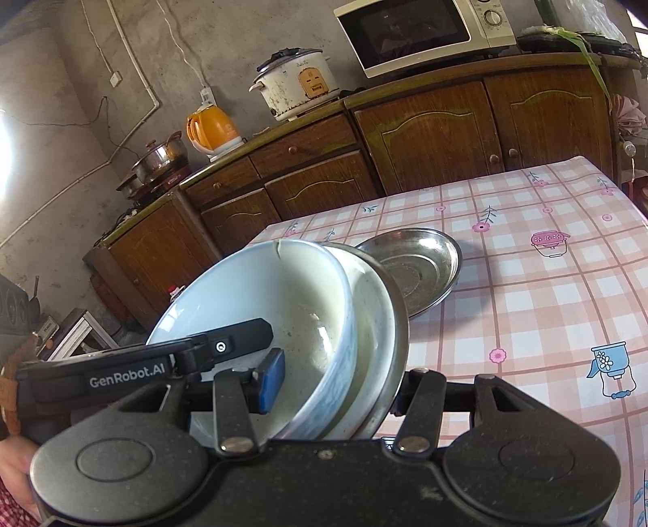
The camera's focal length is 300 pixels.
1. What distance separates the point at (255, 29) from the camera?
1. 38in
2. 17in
1. 38in
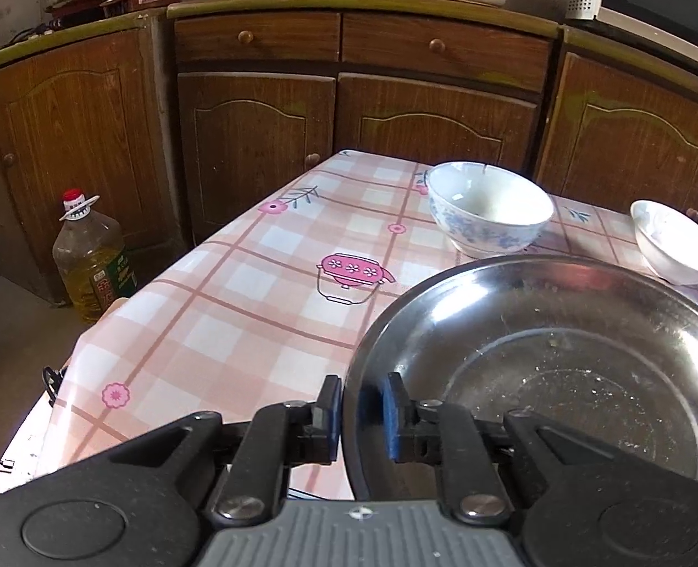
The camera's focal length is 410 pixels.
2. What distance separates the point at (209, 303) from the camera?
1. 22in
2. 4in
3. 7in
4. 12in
4. 12in
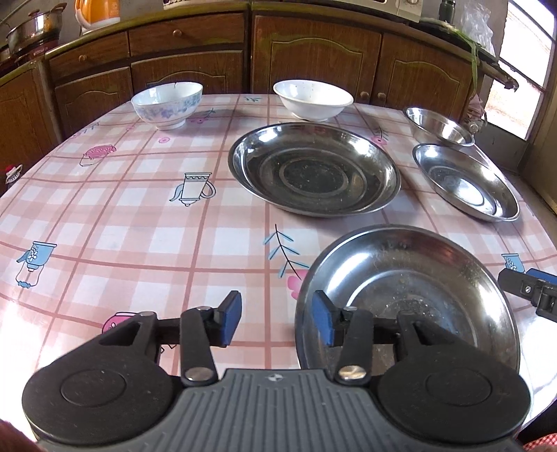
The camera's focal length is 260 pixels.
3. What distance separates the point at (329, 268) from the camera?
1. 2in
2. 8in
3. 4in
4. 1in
2. 8in
